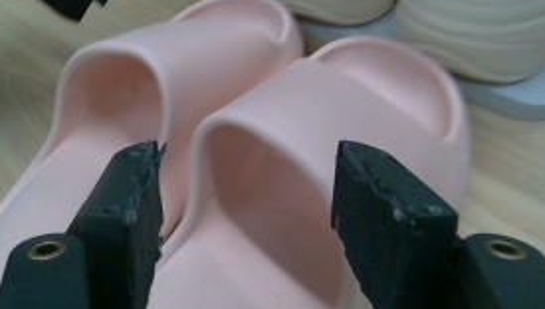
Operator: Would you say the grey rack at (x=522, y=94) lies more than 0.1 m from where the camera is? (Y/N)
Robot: Y
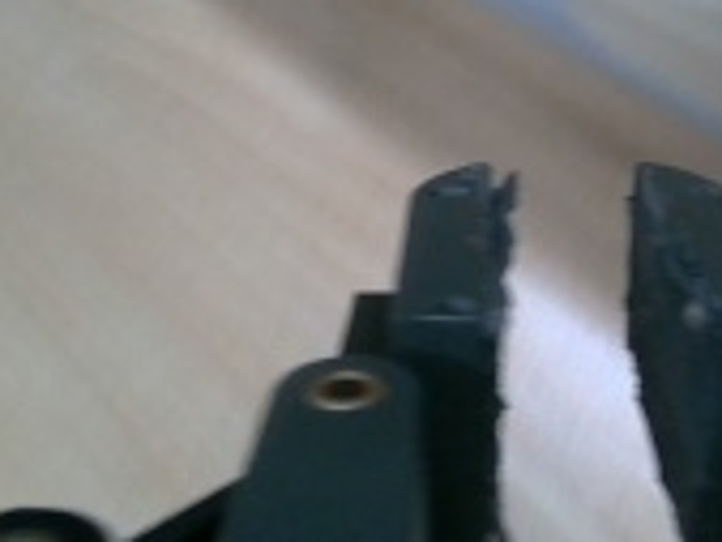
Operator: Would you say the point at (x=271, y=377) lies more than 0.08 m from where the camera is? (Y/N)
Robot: Y
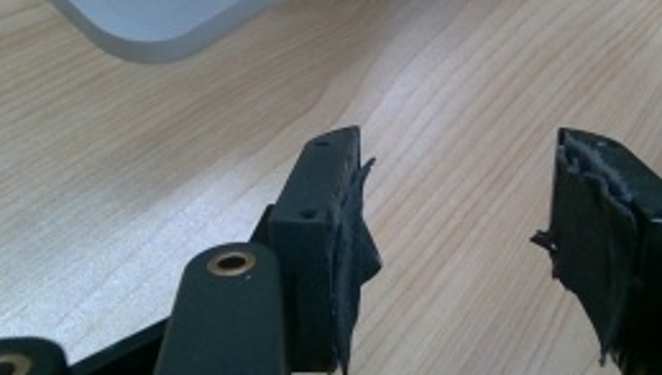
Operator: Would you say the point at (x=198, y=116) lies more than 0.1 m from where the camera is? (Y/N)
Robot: Y
